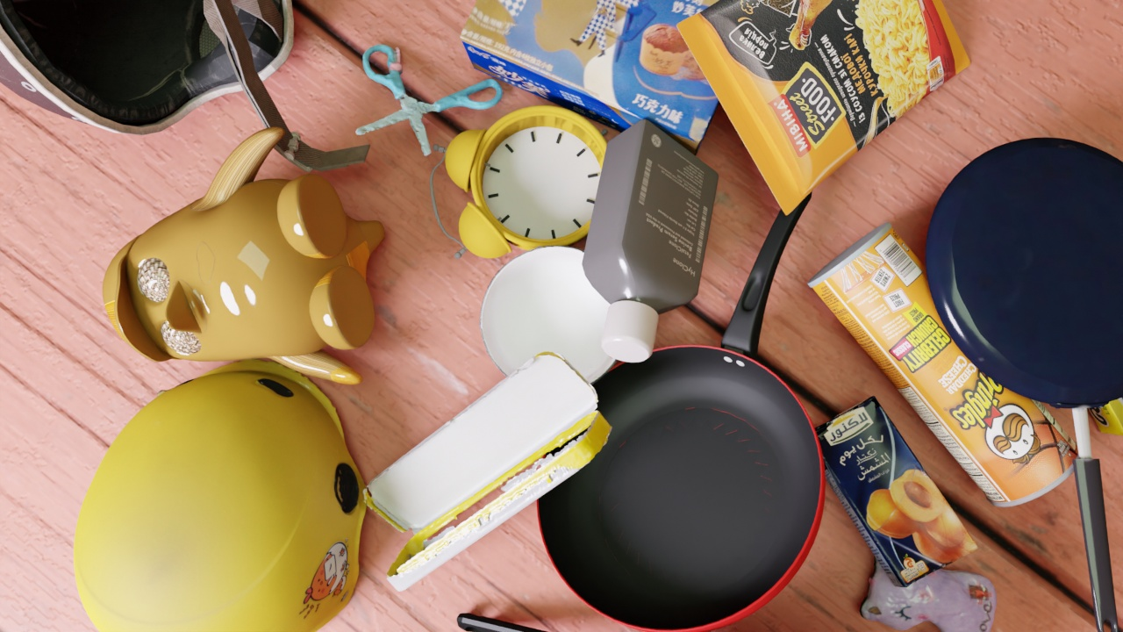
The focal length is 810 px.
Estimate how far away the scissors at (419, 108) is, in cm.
65.6
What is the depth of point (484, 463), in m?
0.55
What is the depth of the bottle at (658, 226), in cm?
59.2
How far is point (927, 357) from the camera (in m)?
0.57
